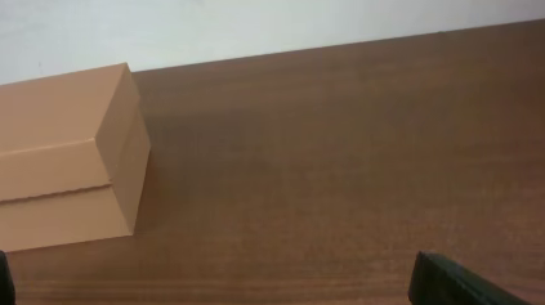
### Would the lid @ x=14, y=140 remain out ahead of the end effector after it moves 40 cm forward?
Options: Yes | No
No

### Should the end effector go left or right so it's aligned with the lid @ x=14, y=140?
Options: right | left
left

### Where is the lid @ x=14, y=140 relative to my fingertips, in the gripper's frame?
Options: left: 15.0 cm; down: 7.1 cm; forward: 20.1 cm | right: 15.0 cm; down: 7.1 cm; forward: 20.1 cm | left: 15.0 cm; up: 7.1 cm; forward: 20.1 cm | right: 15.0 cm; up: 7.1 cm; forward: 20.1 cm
left: 15.0 cm; down: 7.1 cm; forward: 20.1 cm

